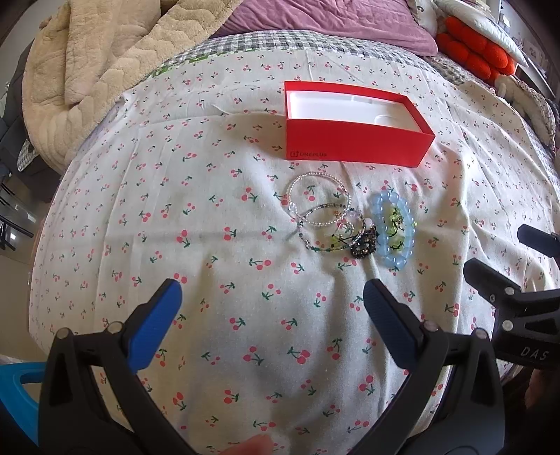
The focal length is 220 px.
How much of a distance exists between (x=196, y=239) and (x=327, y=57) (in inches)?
16.07

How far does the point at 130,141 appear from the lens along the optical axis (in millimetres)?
285

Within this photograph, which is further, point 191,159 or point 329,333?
point 191,159

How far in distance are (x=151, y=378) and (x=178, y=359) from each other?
0.127 ft

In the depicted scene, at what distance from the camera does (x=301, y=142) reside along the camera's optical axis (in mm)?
215

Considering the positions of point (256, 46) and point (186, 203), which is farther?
point (256, 46)

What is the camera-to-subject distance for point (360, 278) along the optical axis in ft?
0.559

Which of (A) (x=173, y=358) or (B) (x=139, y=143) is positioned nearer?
(A) (x=173, y=358)

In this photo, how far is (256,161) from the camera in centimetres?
23.2

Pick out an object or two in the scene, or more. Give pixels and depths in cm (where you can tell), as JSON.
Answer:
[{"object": "clear bead bracelet", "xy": [315, 174]}, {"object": "beige quilted blanket", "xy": [105, 60]}, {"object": "open red box", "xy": [350, 145], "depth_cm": 21.4}, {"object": "light blue bead bracelet", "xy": [392, 261]}]

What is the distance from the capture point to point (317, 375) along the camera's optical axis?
13.3 cm

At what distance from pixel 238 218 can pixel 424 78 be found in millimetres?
516

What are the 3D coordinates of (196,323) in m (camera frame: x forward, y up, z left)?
(0.156, -0.085, 0.061)

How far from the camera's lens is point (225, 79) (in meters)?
0.332

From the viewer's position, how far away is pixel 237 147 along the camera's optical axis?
0.240 meters

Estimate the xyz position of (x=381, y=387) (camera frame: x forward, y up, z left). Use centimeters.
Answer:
(11.7, -13.5, -8.9)

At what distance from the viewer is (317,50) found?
0.327m

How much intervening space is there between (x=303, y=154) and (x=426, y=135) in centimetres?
14.9
